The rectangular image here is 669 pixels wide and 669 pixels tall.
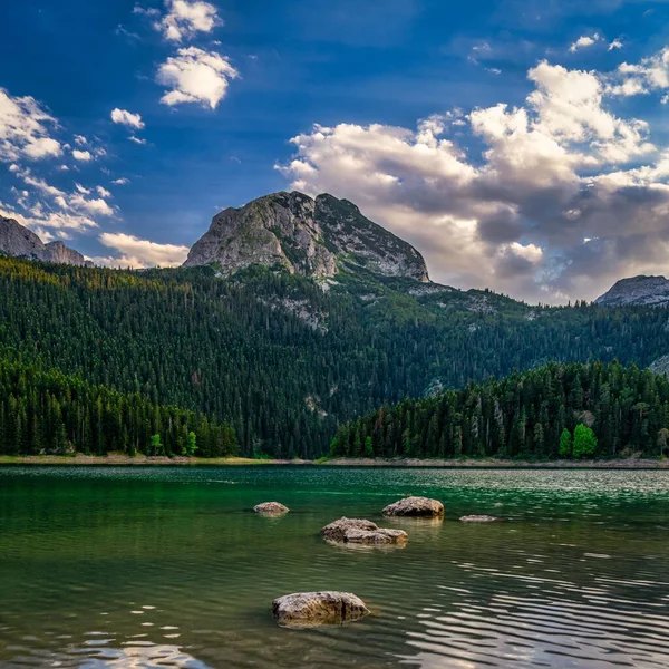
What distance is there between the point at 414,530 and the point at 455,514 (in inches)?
484

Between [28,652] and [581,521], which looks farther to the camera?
[581,521]

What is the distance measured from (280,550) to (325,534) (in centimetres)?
677

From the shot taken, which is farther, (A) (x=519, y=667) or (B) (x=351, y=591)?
(B) (x=351, y=591)

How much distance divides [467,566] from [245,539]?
16125 millimetres

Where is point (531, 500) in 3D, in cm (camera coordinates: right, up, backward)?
(2289, -1926, -7656)

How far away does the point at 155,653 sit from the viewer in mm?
18625

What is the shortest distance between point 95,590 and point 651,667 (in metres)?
21.0

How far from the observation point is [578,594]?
2636cm

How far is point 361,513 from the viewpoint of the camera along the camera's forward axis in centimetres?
6116

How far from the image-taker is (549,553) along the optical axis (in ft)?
121

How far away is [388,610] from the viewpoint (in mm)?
23906

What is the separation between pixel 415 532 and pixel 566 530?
1130 cm

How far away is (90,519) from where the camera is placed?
53812 mm

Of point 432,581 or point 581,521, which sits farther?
point 581,521

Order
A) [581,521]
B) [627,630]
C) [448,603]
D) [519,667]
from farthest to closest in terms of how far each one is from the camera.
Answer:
[581,521], [448,603], [627,630], [519,667]

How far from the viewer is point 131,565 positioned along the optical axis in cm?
3312

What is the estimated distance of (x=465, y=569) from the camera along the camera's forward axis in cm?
3219

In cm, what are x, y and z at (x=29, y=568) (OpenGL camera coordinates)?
(-1503, -1151, -3244)

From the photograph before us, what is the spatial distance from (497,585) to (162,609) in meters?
13.9

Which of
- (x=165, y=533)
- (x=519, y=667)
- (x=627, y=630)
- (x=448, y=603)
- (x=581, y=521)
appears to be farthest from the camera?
(x=581, y=521)

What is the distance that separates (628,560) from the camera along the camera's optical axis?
3459cm

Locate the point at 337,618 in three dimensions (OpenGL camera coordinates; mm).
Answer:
(95, -9627, -22328)
